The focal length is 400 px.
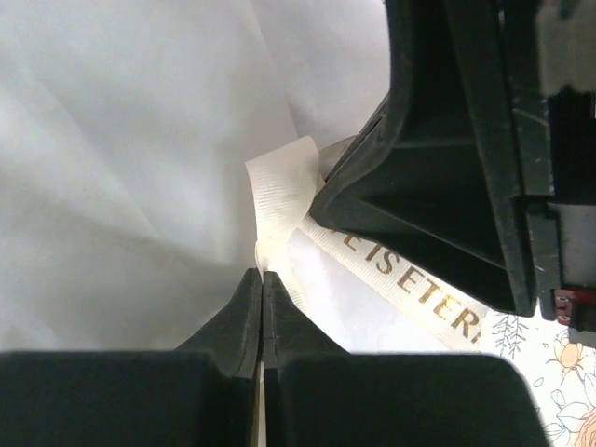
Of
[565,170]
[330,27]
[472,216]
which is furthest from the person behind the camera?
[330,27]

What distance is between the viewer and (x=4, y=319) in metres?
0.14

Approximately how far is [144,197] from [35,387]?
12.6 centimetres

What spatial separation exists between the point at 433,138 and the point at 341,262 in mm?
94

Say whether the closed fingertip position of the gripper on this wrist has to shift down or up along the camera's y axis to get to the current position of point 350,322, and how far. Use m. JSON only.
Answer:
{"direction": "down", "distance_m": 0.022}

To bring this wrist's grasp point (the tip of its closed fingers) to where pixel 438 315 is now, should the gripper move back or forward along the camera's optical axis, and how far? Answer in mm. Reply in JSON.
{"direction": "forward", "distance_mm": 26}

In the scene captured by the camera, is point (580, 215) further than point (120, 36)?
No

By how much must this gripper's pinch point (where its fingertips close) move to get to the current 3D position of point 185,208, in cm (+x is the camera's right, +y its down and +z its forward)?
(-3.1, -2.6, 0.3)

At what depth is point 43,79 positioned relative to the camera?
0.449ft

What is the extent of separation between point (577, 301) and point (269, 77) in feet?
0.41

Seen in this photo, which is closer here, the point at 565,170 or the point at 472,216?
the point at 565,170

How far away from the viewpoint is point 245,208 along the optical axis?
158mm

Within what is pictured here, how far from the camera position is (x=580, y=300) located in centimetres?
8.9

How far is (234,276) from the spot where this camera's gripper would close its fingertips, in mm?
15

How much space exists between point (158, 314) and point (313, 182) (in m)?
0.08

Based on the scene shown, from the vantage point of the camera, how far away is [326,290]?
0.545 feet

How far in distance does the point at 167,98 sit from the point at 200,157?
0.03 meters

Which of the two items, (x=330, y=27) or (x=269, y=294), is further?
(x=330, y=27)

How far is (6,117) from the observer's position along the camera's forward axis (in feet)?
0.43

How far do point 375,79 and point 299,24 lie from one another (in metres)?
0.04

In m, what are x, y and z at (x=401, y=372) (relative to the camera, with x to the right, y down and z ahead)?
(0.008, 0.012, 0.033)

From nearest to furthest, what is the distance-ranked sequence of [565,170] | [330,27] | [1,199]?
[565,170], [1,199], [330,27]

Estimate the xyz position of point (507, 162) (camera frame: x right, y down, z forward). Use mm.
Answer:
(34, -10, 67)

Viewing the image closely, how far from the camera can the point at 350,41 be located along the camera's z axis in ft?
0.55

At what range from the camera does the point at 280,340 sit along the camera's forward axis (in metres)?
0.08

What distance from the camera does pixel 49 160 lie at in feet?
0.45

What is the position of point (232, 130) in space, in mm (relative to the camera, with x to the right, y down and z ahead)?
(-26, -36, 156)
